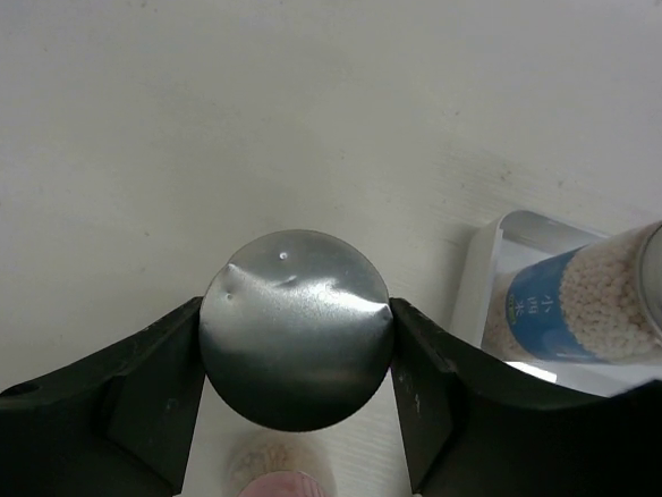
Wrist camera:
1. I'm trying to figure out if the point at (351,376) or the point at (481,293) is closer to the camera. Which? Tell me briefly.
Pretty sure it's the point at (351,376).
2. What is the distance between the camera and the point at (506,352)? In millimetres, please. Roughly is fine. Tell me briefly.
Its depth is about 271 millimeters.
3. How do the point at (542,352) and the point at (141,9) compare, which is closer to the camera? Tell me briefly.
The point at (542,352) is closer to the camera.
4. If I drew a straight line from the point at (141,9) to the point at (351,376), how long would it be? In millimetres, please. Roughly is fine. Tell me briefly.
Approximately 329 millimeters.
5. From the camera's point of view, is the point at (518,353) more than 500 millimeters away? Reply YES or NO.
NO
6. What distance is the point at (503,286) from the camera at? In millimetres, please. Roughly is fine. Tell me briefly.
272 millimeters from the camera.
